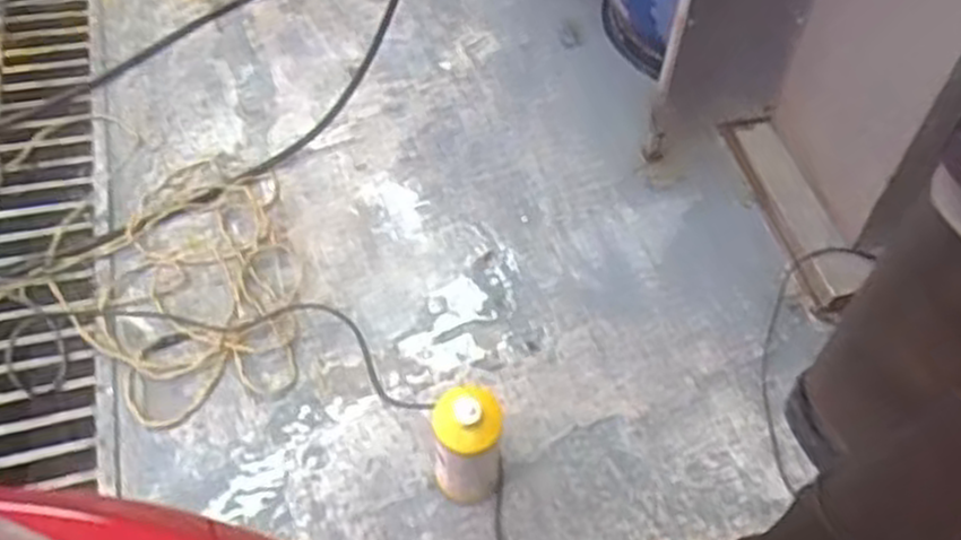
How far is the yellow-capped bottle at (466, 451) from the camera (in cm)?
119.7
